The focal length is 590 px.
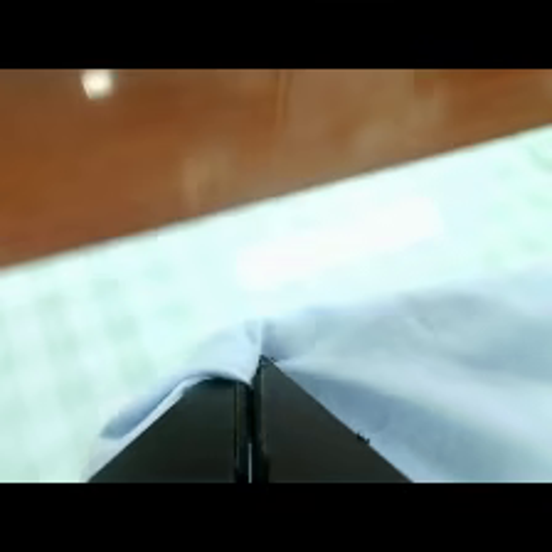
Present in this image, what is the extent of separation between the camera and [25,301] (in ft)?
2.51

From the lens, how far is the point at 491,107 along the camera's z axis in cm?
107.2

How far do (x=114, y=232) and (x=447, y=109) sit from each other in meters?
0.62

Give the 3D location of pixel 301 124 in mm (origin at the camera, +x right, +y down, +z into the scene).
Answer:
(75, -270, 992)

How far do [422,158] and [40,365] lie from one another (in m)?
0.68

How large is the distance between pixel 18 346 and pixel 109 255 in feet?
0.58

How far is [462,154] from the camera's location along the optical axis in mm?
1000

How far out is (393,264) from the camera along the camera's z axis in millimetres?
845

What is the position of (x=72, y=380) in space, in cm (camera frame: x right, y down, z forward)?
(-21.7, 11.2, 69.6)

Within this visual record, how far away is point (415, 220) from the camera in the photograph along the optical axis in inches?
35.55

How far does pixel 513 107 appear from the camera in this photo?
1078mm

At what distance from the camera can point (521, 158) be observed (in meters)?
1.00

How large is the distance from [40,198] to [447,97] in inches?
28.00

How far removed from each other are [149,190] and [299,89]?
0.999 ft

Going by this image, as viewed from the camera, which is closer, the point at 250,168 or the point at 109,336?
the point at 109,336

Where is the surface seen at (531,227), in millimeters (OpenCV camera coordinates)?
(418, -88, 905)

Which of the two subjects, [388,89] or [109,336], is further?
[388,89]

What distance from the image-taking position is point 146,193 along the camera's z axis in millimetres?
893

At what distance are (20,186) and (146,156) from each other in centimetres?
19.4

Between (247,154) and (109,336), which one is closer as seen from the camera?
(109,336)

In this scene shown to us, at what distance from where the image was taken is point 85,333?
29.12 inches
